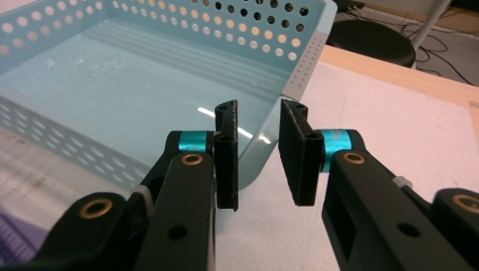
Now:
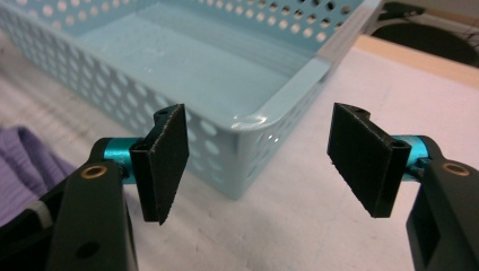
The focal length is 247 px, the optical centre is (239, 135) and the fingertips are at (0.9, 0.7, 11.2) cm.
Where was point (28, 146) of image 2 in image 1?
out of view
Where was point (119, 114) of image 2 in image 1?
[81, 160]
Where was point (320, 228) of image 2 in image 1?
[299, 250]
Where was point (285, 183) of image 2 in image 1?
[262, 209]
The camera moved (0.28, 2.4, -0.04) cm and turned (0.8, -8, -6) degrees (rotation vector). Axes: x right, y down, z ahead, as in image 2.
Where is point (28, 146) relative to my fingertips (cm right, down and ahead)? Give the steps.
Same point in image 1: out of view, so can't triangulate
Depth by eye ≈ 17.0 cm
Right of the camera ≈ -14.7 cm
Down from the camera ≈ 0.8 cm
Offset = (right, down, depth) − fingertips = (-14.7, 0.8, 17.0) − (0.9, 0.7, 11.2) = (-15.6, 0.1, 5.8) cm
Would closing now pinch that exact spot? no
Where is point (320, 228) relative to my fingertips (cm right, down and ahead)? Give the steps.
Same point in image 1: (299, 250)
Lens distortion: small
Corrected for the turn = (299, 250) rotated by (-0.8, 8, 6) degrees = (324, 267)
Disparity in y = 267 − 228 = 39 px
Pixels from centre = 267 − 135 = 132 px
Depth = (focal length × move down − pixels from centre × move ahead) ÷ disparity = (247 × 2.4 − 132 × (-0.04)) ÷ 39 = (592.8 − (-5.28)) ÷ 39 = 598.08 ÷ 39 = 15.3 cm
Right of the camera ≈ 5.1 cm
Down from the camera ≈ 5.9 cm
Offset = (right, down, depth) − fingertips = (5.1, 5.9, 15.3) − (0.9, 0.7, 11.2) = (4.2, 5.2, 4.1) cm
Would closing now pinch that exact spot? no
